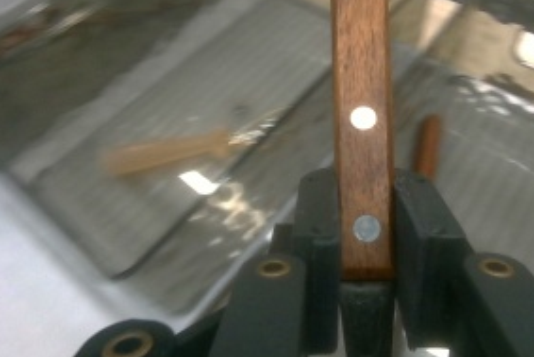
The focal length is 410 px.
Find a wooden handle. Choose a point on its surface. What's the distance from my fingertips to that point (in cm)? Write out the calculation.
Where the fingertips would meet: at (358, 198), depth: about 11.2 cm
Wooden handle: at (361, 51), depth: about 8.9 cm
Ahead = object depth - fingertip depth = 8.9 - 11.2 = -2.3 cm
Right of the fingertips: about -0.1 cm
Down from the fingertips: about -3.3 cm
Distance = sqrt(ahead^2 + right^2 + down^2) = sqrt((-2.3)^2 + (-0.1)^2 + (-3.3)^2) = 4.0 cm
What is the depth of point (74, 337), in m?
0.222
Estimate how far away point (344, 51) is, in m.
0.089
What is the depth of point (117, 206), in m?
0.261
